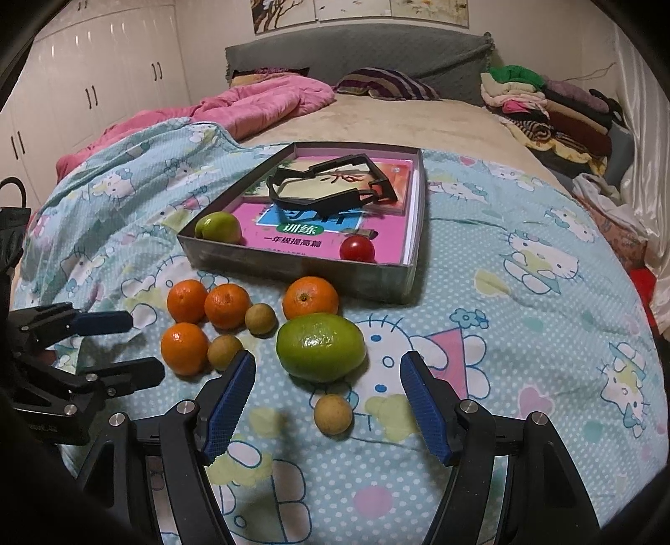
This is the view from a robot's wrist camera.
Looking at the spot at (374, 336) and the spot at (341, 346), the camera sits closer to the spot at (341, 346).
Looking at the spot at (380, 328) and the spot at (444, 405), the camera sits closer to the spot at (444, 405).
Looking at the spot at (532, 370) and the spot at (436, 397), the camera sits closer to the spot at (436, 397).
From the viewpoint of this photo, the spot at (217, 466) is 11.5 centimetres away.
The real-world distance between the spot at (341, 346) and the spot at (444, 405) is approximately 7.3 centimetres.
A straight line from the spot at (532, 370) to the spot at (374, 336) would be 11.9 centimetres long.
